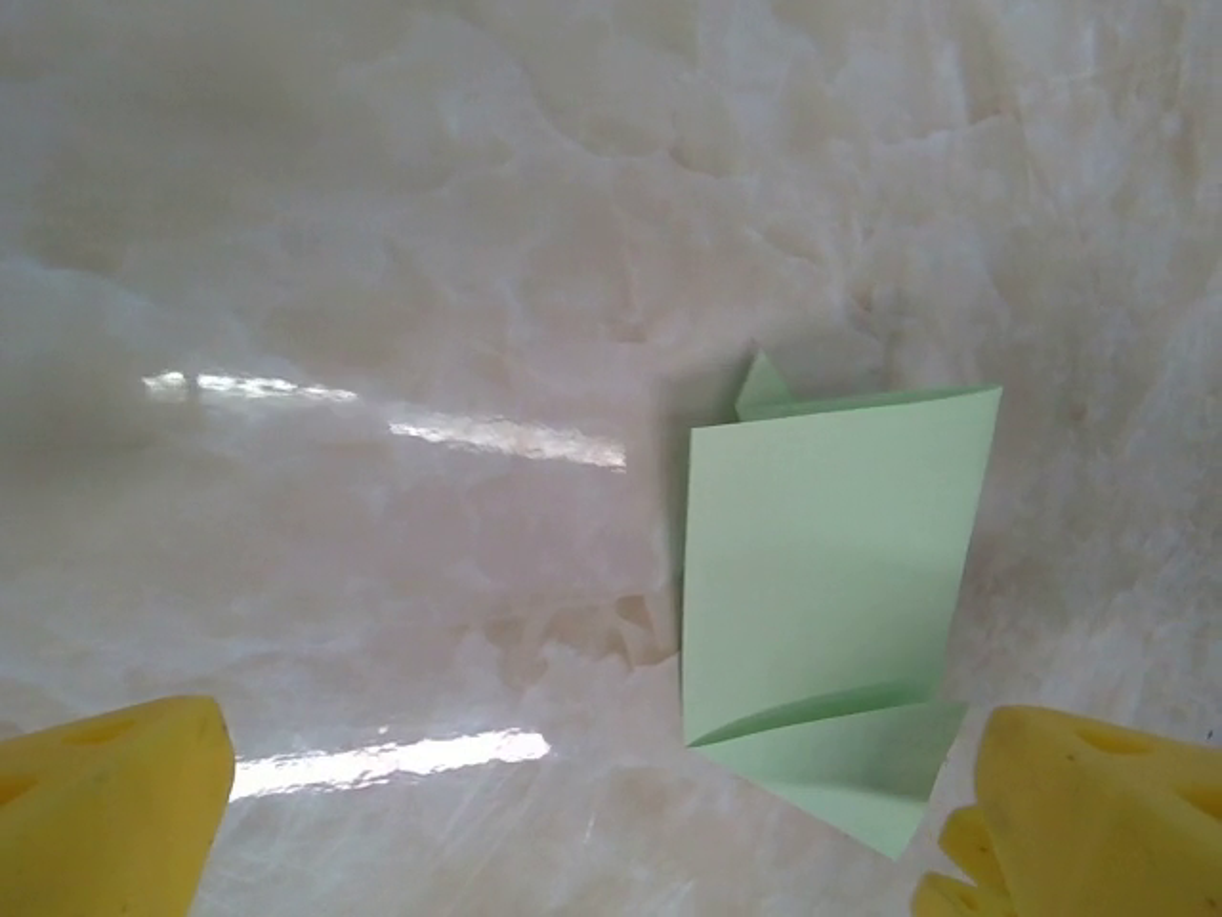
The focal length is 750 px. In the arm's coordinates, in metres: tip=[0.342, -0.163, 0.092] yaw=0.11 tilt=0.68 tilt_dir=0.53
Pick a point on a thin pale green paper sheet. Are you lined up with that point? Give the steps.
Thin pale green paper sheet: pixel (829, 507)
Spot straight below the gripper: (378, 570)
Offset right in the image ≈ 0.122 m
Offset up in the image ≈ 0.000 m
Image right, in the arm's axes = (cos(yaw), sin(yaw)) = (cos(0.11), sin(0.11)) = (0.994, 0.110)
Image up, in the arm's axes = (-sin(yaw), cos(yaw)) = (-0.110, 0.994)
Move = offset right × image right + offset up × image up = 0.122 × (0.994, 0.110) + 0.000 × (-0.110, 0.994) = (0.121, 0.013) m
Target = tip + move = (0.342, -0.163) + (0.121, 0.013) = (0.463, -0.150) m
Distance to move = √(0.121² + 0.013²) = 0.122 m
Lined up (within 0.02 m)? 0.122 ≥ 0.02, so no
